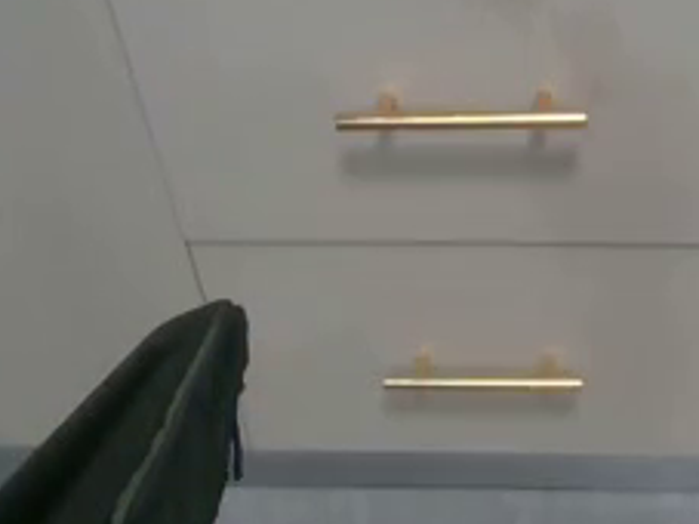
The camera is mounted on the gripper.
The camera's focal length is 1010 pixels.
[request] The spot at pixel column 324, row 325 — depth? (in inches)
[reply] 32.3 in
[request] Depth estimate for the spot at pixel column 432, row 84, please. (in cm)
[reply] 66.2 cm
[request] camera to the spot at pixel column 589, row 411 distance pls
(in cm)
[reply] 84.3 cm
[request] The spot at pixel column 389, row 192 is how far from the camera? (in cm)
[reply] 72.1 cm
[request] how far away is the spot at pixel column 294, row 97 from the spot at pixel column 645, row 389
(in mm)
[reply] 376 mm
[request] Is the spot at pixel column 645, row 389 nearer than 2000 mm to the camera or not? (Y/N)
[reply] Y
